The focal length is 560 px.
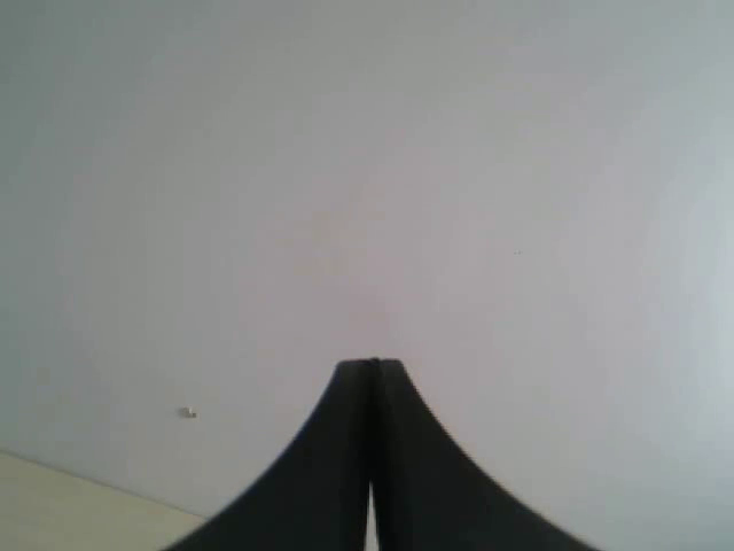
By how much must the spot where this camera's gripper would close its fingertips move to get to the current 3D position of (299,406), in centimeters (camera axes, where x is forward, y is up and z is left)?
(61.2, -17.1, 8.6)

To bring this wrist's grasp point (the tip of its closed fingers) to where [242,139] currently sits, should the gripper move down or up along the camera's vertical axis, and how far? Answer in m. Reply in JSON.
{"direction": "up", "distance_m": 0.152}

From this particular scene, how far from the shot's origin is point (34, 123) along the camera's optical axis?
1.865ft

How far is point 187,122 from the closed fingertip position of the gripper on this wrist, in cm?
54.3

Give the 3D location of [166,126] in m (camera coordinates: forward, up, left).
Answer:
(0.598, 0.130, 0.209)

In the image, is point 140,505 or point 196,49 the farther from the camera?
point 140,505

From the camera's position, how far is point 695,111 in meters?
0.698

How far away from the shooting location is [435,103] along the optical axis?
25.28 inches

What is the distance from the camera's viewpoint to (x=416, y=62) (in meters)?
0.623

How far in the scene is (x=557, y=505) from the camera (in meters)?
0.914

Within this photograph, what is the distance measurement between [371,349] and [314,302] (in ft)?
0.327

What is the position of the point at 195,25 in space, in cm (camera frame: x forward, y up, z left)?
(57.2, 22.5, 17.0)

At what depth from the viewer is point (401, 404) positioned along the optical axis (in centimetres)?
9.6

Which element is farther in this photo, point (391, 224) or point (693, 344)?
point (693, 344)

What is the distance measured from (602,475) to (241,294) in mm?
660

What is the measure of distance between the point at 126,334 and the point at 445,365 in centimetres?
40.1

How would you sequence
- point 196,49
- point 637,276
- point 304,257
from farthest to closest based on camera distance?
1. point 637,276
2. point 304,257
3. point 196,49

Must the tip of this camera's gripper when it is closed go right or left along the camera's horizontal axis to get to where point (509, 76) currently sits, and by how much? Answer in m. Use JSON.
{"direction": "right", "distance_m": 0.163}

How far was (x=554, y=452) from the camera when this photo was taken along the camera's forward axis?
2.868 ft

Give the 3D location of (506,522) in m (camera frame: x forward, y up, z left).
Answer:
(0.063, -0.030, -0.016)

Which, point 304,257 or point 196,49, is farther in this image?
point 304,257

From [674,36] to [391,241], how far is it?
404 mm

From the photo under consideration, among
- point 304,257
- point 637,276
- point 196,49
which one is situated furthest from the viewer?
point 637,276

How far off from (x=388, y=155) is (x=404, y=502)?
23.58 inches

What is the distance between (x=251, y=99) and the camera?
1.986 ft

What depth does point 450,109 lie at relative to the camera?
2.122ft

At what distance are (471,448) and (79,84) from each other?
0.685 meters
